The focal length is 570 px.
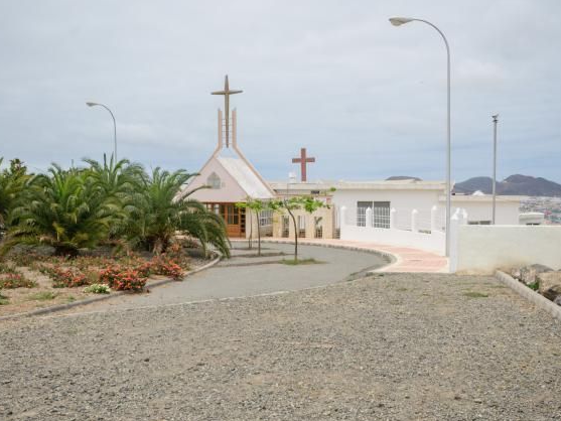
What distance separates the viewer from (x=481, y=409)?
4.75m

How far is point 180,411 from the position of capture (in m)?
4.77

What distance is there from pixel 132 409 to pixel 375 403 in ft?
6.83

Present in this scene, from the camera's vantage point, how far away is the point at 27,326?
8373mm

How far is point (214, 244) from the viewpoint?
1964 cm

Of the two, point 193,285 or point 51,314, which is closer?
point 51,314

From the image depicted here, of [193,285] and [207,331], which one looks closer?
[207,331]

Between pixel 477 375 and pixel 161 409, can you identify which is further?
pixel 477 375

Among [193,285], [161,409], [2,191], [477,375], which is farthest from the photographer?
[2,191]

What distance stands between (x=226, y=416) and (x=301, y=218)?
2833 cm

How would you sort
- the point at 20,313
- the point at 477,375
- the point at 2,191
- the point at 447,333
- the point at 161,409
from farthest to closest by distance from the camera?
the point at 2,191
the point at 20,313
the point at 447,333
the point at 477,375
the point at 161,409

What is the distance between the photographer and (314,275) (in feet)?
51.8

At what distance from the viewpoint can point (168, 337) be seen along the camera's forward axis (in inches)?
298

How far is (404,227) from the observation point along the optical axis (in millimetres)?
27993

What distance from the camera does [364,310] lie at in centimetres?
945

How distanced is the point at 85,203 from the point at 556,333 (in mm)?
13142

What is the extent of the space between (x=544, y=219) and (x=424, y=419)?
3769 centimetres

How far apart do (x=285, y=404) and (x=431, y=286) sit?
8.11 meters

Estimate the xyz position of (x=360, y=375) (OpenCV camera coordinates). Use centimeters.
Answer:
(81, 167, 574)

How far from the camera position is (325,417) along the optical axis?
15.1 feet

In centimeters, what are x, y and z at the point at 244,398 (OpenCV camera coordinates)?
(-32, 167, 506)

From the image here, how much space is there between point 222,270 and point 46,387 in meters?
11.7

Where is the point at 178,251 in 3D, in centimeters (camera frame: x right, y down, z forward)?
(-327, 132, 1847)
